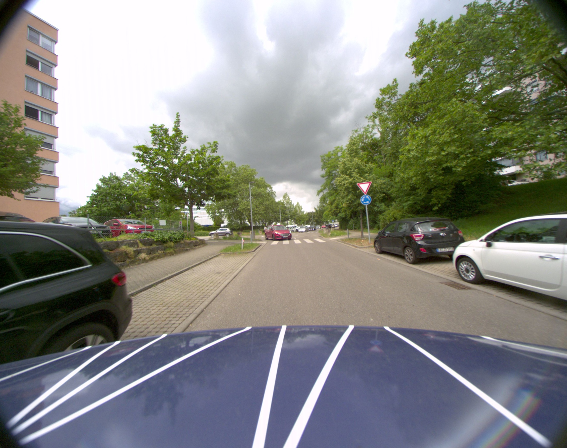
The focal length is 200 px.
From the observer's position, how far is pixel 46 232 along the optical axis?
7435mm

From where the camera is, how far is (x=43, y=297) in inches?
63.7

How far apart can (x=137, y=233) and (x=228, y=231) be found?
23.1 metres

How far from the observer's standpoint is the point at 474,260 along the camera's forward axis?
4.23 m

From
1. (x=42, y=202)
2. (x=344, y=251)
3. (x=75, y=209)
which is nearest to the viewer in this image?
(x=344, y=251)

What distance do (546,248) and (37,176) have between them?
42.6ft

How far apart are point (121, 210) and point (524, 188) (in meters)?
65.8

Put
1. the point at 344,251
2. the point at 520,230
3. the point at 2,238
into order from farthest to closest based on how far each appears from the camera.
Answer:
the point at 344,251 > the point at 2,238 > the point at 520,230

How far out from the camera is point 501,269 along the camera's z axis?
3.64 meters

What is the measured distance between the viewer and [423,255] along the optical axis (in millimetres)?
6200

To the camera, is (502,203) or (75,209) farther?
(75,209)

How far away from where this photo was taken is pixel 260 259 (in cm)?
1008

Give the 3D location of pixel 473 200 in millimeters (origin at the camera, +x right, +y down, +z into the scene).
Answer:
(13019, -1760, 13712)

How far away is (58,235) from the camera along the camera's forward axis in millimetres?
7653

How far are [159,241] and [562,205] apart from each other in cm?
2244

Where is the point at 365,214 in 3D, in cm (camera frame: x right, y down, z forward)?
(1207, -173, 2955)

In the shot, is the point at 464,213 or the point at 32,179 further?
the point at 464,213

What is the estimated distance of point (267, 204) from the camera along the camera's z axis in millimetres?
46420

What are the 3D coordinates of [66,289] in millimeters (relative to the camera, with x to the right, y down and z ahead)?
(-1919, 558, 1754)

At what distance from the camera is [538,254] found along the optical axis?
3.17 metres

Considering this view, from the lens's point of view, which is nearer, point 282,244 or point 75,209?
point 282,244

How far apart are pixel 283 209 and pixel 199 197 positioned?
1324 inches

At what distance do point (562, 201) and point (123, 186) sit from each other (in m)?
74.1
